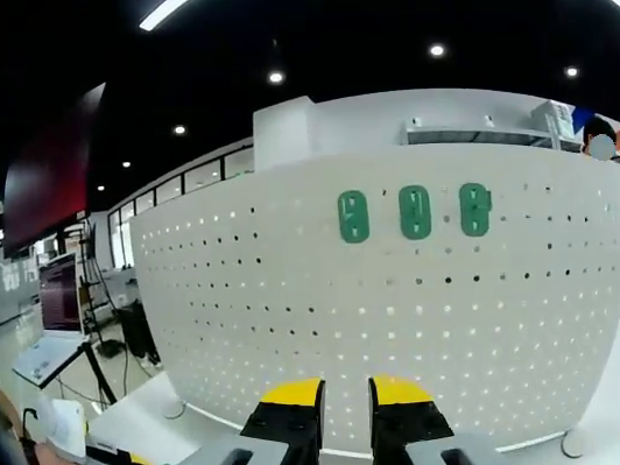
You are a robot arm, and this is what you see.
Prompt: Longest side of the green clip @ column 414, row 196 — how long? (Unit: millimeters) Just the number.
Response: 45

Prompt: In this image, is the green clip @ column 414, row 196 narrower than 60 mm? Return a boolean.
Response: True

Prompt: the depth at the pegboard? (Unit: millimeters) Just the number.
Response: 249

